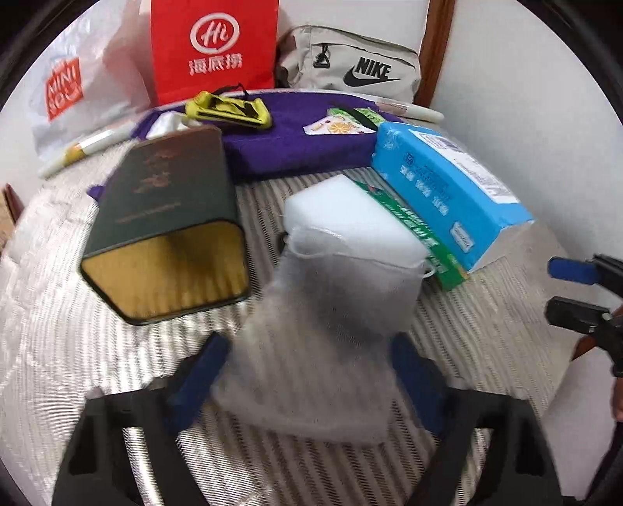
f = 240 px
[INFO] measured depth of point column 123, row 368: 97 mm
[INFO] depth excess of point column 300, row 285 over point column 119, row 267: 65 mm
[INFO] distant one of point column 185, row 224, point column 403, row 389: point column 403, row 389
